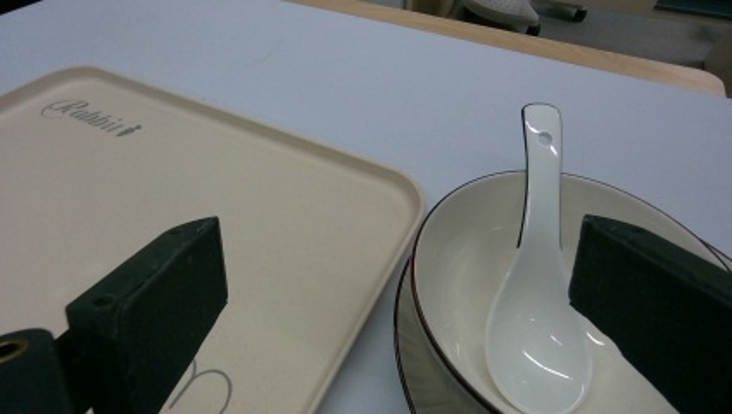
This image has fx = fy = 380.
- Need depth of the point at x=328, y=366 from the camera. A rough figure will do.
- approx. 179mm
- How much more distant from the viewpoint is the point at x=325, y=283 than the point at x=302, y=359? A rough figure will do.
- approx. 27mm
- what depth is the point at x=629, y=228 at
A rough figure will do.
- approx. 85mm
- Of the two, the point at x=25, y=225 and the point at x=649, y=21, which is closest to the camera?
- the point at x=25, y=225
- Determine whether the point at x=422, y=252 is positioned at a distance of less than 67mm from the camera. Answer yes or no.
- no
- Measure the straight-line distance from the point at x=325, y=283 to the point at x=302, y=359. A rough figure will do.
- approx. 43mm
